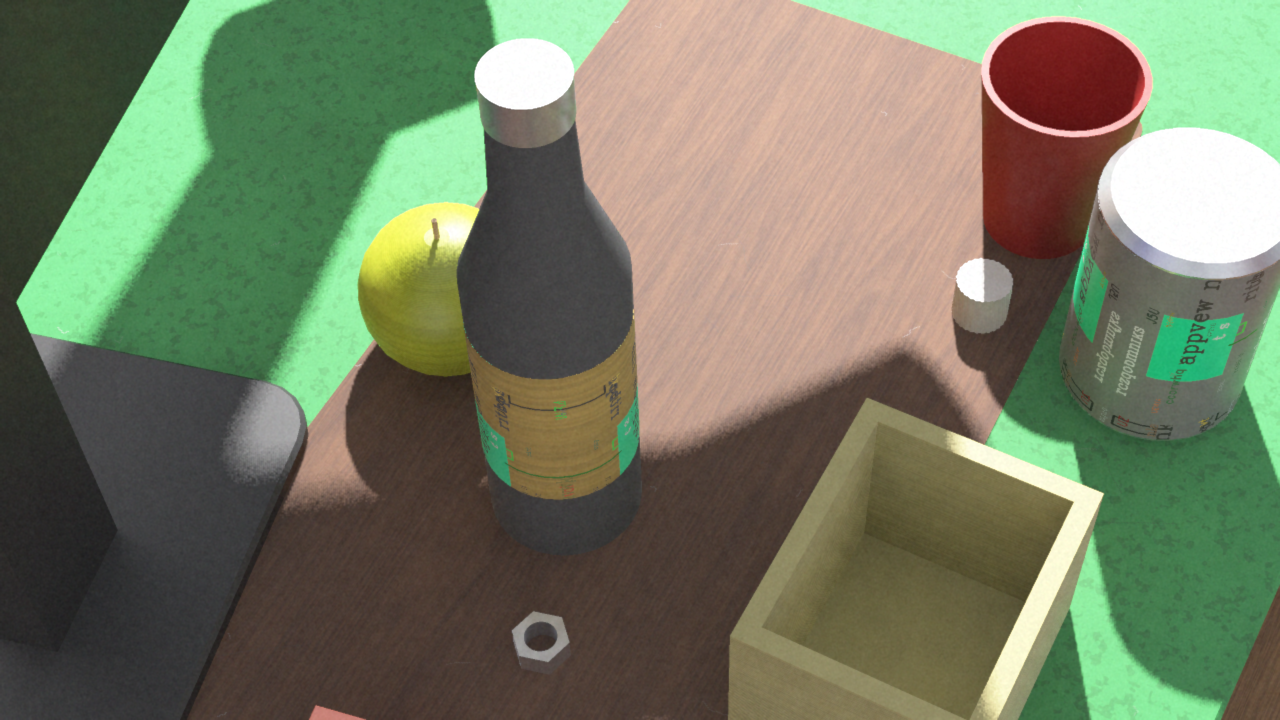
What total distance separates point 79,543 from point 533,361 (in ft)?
0.650

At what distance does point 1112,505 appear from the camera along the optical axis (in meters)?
0.774

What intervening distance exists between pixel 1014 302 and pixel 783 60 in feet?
0.568

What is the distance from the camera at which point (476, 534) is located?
77.3 centimetres

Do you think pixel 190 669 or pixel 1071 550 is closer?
pixel 1071 550

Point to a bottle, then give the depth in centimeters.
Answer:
(548, 317), 65.2 centimeters

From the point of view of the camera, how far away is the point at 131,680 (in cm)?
72.7

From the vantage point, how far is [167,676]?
72.8 centimetres

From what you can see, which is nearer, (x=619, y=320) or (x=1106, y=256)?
(x=619, y=320)

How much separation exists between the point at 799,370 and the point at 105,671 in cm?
29.9

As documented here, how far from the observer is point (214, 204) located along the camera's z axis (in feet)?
2.892

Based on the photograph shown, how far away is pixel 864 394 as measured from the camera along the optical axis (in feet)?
2.653

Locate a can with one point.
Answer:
(1173, 283)

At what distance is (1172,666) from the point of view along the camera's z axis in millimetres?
731

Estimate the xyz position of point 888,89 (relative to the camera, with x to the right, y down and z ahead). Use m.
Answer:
(0.115, -0.125, 0.913)

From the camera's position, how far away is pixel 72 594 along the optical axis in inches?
29.05

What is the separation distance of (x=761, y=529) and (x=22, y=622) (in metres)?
0.279

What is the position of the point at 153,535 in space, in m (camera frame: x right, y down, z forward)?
(-0.188, 0.068, 0.765)
